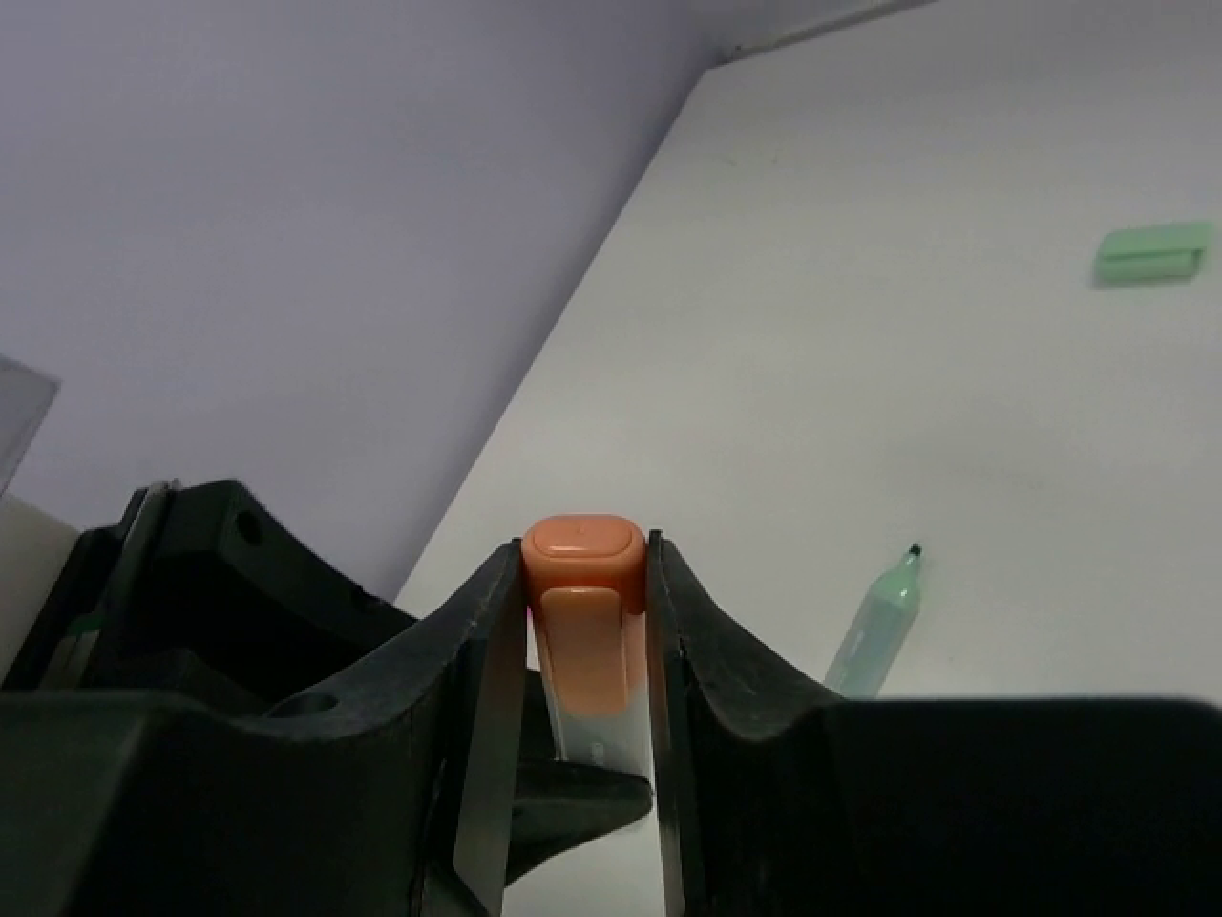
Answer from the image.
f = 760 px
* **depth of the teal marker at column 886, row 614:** 331 mm
